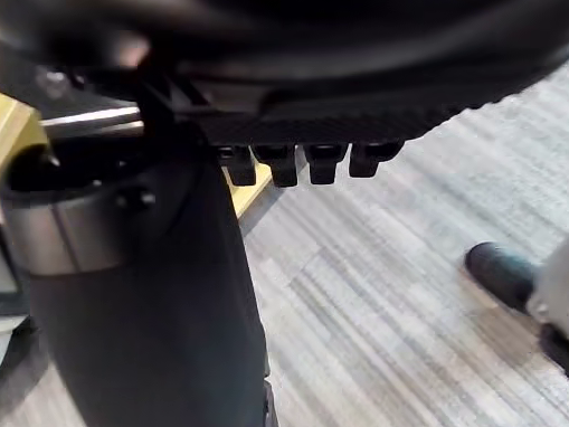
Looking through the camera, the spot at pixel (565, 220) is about 477 millimetres away.
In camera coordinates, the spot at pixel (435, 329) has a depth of 519 millimetres.
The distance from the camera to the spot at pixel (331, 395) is 560 millimetres.
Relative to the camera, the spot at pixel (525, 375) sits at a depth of 460 millimetres.
